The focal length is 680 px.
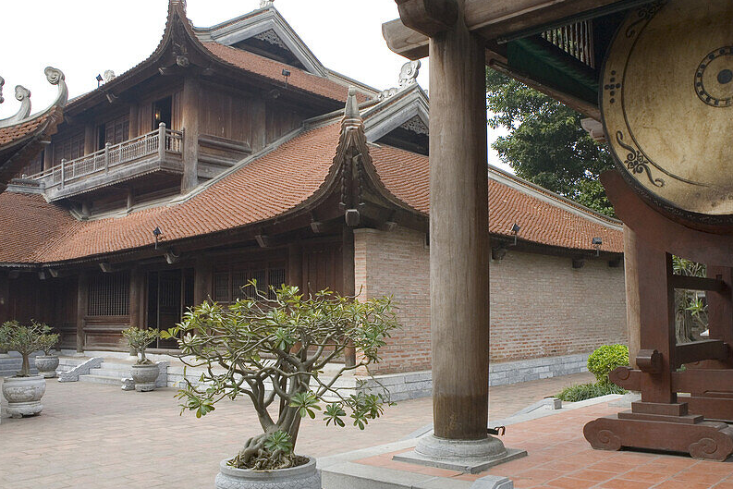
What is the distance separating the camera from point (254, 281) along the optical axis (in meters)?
5.01

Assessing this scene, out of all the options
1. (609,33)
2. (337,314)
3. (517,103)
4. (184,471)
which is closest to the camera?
(337,314)

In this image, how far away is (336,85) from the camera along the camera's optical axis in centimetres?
2236

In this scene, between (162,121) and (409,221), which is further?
(162,121)

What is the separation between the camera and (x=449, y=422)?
4396mm

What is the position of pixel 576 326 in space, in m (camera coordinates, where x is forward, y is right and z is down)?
(16.52, 5.22, 2.05)

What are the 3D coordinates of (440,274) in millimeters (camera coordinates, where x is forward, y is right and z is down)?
(4460, 490, 196)

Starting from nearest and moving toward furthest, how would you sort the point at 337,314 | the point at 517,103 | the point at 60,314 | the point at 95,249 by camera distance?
the point at 337,314
the point at 95,249
the point at 60,314
the point at 517,103

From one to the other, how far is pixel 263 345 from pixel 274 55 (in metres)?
19.2

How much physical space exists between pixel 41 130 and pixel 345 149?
14.5 ft

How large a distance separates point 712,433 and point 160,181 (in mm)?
16440

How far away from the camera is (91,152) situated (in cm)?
2211

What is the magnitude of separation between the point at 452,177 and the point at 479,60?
2.80ft

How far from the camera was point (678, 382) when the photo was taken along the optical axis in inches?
176

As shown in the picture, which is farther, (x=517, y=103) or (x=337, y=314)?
(x=517, y=103)

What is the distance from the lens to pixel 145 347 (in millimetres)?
15620

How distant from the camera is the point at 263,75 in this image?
18493 mm

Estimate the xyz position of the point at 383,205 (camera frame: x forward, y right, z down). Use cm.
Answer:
(1092, 27, -62)

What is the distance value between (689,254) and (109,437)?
24.3ft

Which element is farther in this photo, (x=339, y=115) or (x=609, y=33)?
(x=339, y=115)

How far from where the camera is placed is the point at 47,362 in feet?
59.2

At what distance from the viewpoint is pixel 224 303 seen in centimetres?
1448

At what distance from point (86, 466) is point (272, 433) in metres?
4.10
